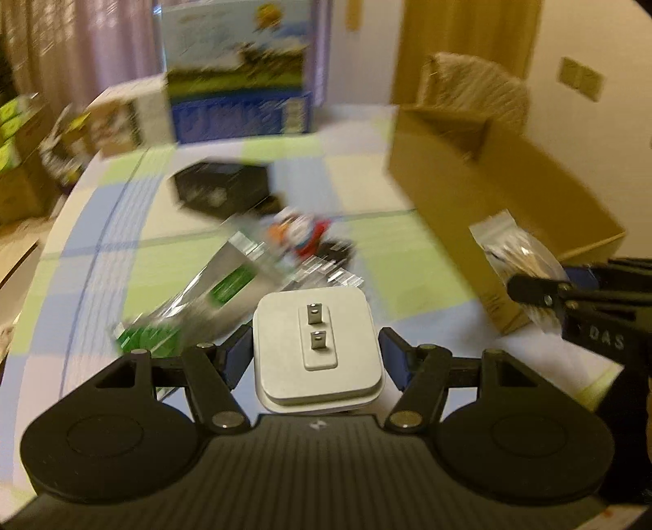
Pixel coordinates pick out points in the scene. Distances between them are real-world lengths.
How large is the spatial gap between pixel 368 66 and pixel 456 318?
87.5 cm

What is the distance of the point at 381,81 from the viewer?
0.767 m

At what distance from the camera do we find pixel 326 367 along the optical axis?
0.119 m

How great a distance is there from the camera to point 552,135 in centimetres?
67.2

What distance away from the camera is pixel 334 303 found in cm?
13.9

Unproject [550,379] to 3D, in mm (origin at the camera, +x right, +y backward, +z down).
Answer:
(259, -247, 135)

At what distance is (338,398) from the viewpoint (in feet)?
0.381

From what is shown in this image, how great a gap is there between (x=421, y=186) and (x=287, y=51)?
0.337 m

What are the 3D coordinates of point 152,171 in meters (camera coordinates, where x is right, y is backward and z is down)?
(-0.297, -0.473, -0.156)

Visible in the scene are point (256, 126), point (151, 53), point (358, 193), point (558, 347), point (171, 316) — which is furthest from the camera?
point (151, 53)

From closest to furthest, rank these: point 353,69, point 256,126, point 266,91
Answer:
1. point 266,91
2. point 256,126
3. point 353,69

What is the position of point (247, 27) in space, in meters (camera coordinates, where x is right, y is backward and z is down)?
(-0.121, -0.398, -0.392)

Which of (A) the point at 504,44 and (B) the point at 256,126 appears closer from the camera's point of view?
(B) the point at 256,126

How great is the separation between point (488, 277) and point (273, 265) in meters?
0.233

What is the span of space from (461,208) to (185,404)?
0.345 meters

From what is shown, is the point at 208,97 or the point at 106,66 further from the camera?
the point at 106,66

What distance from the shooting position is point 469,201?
0.984 ft

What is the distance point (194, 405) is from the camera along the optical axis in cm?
6.6

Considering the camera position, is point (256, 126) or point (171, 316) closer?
point (171, 316)

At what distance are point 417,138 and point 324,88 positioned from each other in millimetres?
1228

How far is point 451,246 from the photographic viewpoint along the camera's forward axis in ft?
1.153

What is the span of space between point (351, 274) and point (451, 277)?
12.6 cm

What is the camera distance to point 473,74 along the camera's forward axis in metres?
0.652
